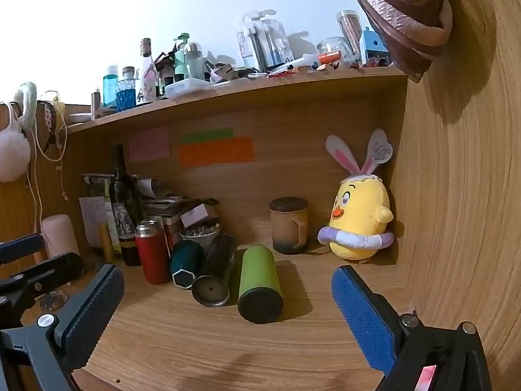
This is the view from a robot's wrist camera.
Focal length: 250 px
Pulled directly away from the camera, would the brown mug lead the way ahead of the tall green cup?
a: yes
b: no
a
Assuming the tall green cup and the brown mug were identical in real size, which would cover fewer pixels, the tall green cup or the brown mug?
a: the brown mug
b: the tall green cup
a
